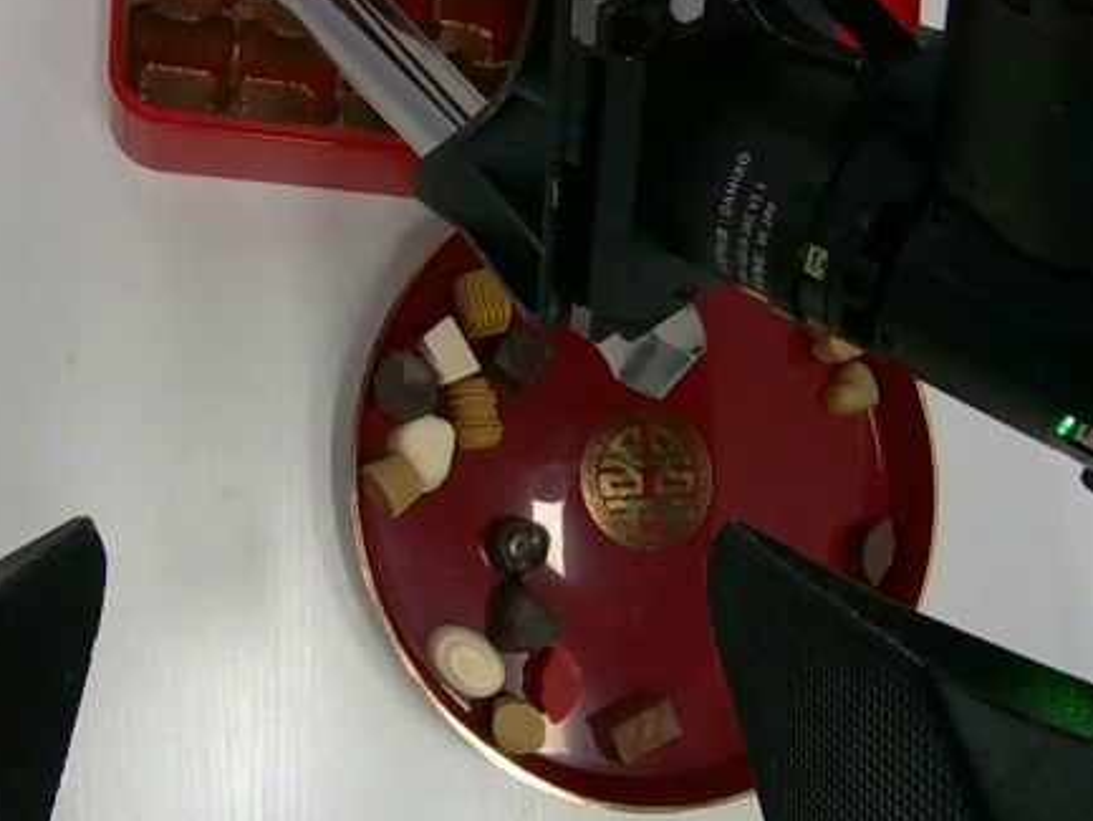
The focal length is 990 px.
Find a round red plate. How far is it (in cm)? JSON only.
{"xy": [803, 473], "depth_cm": 50.4}
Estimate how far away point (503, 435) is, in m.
0.46
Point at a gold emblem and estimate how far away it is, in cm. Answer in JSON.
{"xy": [644, 468], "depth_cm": 47.7}
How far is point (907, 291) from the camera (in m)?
0.19
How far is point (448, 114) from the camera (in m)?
0.31
